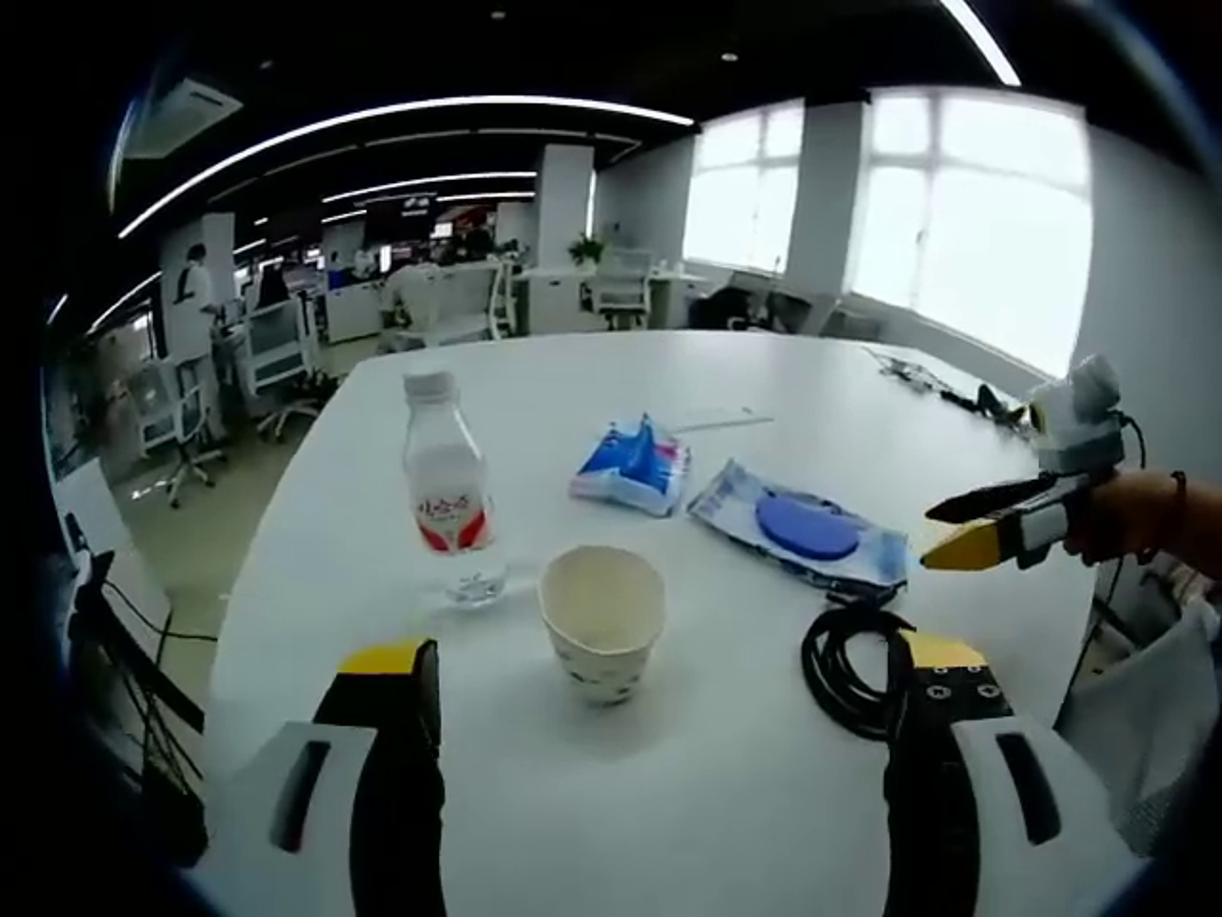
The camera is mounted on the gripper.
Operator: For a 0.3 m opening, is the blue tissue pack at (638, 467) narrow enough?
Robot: yes
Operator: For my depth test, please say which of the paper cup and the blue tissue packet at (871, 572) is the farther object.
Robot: the blue tissue packet
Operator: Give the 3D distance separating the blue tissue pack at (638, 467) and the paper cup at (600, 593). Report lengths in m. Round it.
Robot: around 0.20 m
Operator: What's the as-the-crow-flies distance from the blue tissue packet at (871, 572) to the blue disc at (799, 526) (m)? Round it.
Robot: around 0.09 m
